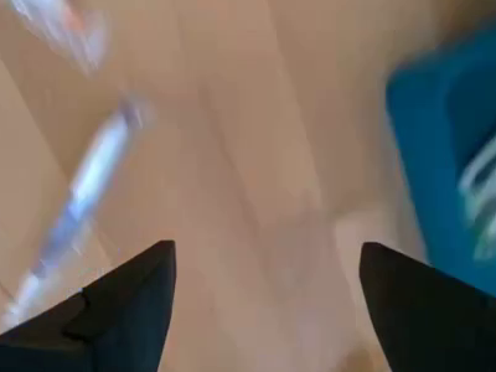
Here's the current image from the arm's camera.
### Which way should the gripper drift, left or right, to steer clear of the teal bin at 460,225? Format: JSON
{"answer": "left"}

### If this photo were flipped horizontally, which side would the teal bin at 460,225 be on, right or left? Format: JSON
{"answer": "left"}

### Does the toothbrush at 82,194 fall inside the left half of the frame? Format: JSON
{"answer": "yes"}

